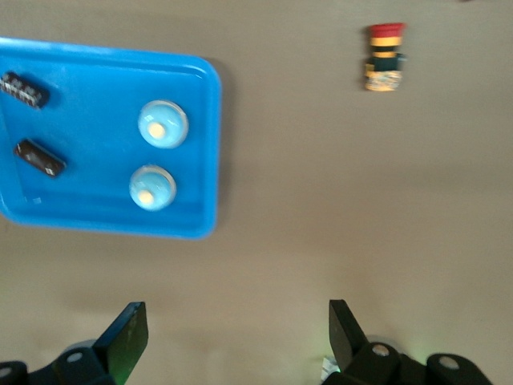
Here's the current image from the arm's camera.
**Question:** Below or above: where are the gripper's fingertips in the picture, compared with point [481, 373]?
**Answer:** Above.

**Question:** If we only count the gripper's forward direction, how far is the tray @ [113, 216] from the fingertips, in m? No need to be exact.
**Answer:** Around 0.33 meters.

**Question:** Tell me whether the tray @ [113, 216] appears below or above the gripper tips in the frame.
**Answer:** Above.

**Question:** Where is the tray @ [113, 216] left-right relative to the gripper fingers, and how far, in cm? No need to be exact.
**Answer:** Left by 22 centimeters.

